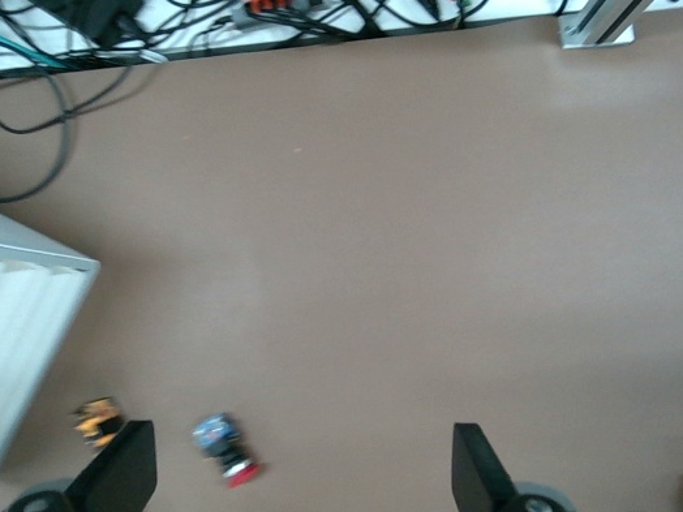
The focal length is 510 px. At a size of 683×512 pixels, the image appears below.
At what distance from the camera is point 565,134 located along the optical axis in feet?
1.932

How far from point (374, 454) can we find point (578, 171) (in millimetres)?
398

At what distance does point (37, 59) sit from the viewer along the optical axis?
0.627 metres

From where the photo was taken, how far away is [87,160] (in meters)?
0.615

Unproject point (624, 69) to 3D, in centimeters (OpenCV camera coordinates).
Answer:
(33.2, -21.8, 59.3)

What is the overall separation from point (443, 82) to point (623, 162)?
0.227m

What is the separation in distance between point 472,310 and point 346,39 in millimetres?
357

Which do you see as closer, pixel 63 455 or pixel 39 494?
pixel 39 494

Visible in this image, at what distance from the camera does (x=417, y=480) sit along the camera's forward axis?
559mm

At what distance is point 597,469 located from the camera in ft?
1.808

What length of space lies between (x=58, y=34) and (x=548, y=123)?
0.616m

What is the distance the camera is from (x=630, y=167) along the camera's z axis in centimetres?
58.2

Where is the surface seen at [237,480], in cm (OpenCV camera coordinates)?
(-11.4, 24.7, 54.9)

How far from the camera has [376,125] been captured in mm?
601

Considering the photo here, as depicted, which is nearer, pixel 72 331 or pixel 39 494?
pixel 39 494

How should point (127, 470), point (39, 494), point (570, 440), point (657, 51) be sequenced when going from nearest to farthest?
point (39, 494)
point (127, 470)
point (570, 440)
point (657, 51)

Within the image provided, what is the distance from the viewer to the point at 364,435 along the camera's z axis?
566mm
